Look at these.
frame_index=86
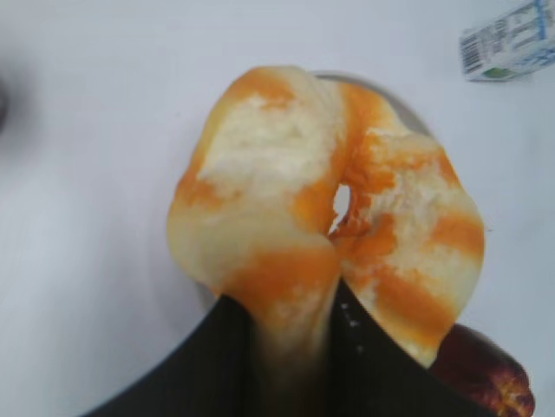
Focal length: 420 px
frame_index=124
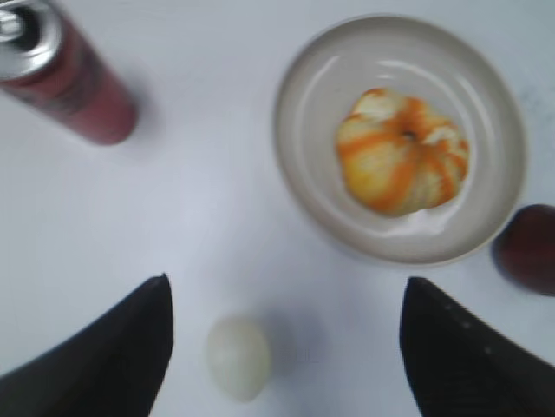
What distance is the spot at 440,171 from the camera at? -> 311 millimetres.
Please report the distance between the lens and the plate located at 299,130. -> 349 millimetres.
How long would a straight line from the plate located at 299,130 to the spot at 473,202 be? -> 152 millimetres.
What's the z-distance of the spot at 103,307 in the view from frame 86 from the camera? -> 225 millimetres.
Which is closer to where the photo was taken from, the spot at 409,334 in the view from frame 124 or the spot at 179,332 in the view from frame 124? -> The spot at 409,334 in the view from frame 124.
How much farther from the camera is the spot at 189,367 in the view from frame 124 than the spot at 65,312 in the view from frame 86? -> 111 millimetres.
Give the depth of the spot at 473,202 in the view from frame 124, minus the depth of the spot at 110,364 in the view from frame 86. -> 123 millimetres.
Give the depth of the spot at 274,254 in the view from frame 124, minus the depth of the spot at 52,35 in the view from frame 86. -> 100 millimetres.
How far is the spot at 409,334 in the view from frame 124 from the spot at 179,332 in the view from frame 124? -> 254 millimetres.
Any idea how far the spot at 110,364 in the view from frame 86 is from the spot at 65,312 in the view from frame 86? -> 35 millimetres.
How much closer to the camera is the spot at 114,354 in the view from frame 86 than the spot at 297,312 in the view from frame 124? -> 108 millimetres.
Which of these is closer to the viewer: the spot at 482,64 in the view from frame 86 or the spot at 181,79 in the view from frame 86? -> The spot at 181,79 in the view from frame 86.
